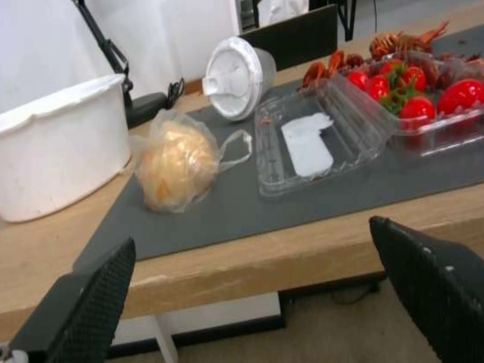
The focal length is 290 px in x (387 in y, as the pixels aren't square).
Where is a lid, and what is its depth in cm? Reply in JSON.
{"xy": [232, 83], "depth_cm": 41.2}
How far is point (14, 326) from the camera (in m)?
0.234
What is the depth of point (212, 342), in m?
1.204
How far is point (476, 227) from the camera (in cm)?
17.2
